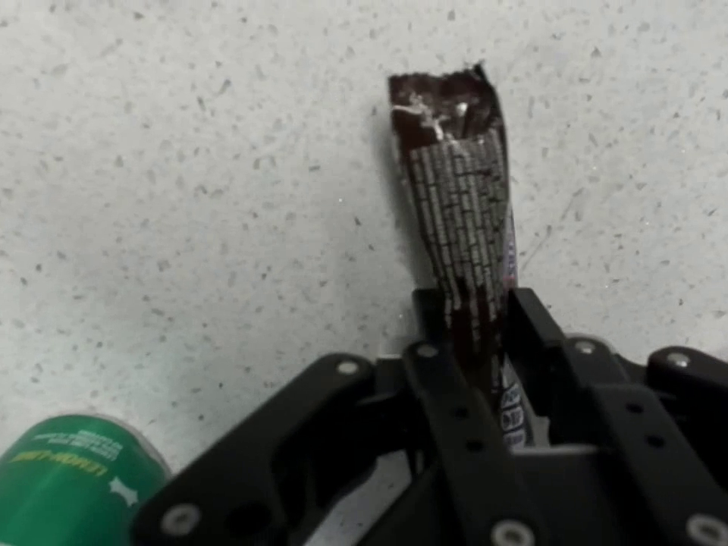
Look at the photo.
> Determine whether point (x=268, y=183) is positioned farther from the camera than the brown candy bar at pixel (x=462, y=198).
yes
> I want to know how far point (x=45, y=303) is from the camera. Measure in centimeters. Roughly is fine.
Point (x=45, y=303) is at a depth of 19 centimeters.
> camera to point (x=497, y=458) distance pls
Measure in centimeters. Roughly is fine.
The z-distance from the camera to point (x=497, y=458) is 8 centimeters.
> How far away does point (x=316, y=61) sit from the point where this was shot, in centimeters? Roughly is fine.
In this image, the depth of point (x=316, y=61) is roughly 16 centimeters.
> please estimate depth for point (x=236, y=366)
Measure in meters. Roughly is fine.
The distance between the lens and point (x=236, y=366) is 0.20 meters.
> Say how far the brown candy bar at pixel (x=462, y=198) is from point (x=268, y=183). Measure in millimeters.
In the real scene, the brown candy bar at pixel (x=462, y=198) and point (x=268, y=183) are separated by 66 millimeters, point to point.
